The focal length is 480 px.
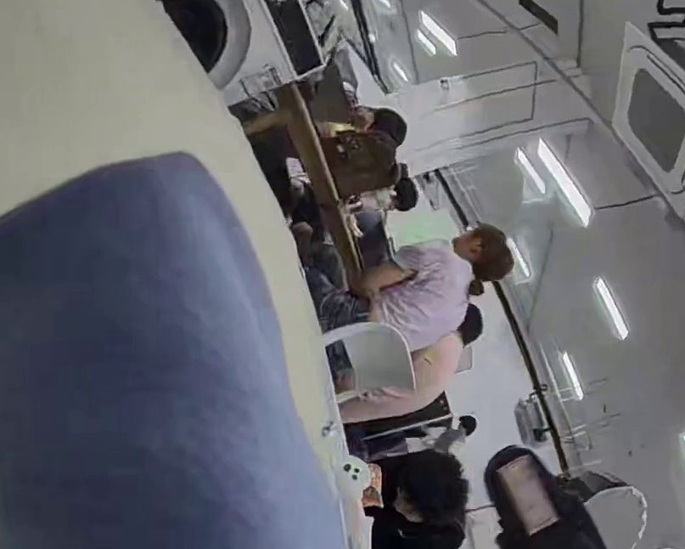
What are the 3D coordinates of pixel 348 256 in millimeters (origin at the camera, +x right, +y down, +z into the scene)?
(26, -76, 2016)

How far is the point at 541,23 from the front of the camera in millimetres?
7229

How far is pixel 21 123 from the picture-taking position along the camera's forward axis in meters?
0.19

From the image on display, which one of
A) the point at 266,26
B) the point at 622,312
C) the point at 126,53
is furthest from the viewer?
the point at 622,312

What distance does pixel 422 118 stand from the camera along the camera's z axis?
6.86 meters

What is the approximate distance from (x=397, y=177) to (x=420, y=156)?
5748 mm

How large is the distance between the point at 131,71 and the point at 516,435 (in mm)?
8471

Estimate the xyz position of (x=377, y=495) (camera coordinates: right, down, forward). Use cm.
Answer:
(8.2, 41.3, 86.8)

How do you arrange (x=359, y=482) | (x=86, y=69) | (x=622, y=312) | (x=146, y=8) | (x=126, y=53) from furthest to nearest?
(x=622, y=312) → (x=359, y=482) → (x=146, y=8) → (x=126, y=53) → (x=86, y=69)

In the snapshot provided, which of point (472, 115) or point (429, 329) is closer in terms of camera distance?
point (429, 329)

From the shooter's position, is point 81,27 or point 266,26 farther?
point 266,26

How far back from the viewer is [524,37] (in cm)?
641.9

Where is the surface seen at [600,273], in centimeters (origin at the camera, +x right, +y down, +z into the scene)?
(413.3, -22.3, 727.2)

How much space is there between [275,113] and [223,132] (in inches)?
26.75

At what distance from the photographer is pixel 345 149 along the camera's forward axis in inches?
67.88

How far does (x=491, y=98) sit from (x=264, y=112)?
624.0 centimetres

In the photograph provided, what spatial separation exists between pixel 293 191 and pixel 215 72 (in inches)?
47.40

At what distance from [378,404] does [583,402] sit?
6.89 m

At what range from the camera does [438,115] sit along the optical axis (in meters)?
6.89

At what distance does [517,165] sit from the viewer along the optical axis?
8.61 meters

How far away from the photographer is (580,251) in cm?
761.7

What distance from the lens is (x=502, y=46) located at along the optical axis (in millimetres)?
7105

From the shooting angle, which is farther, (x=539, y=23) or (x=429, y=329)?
(x=539, y=23)
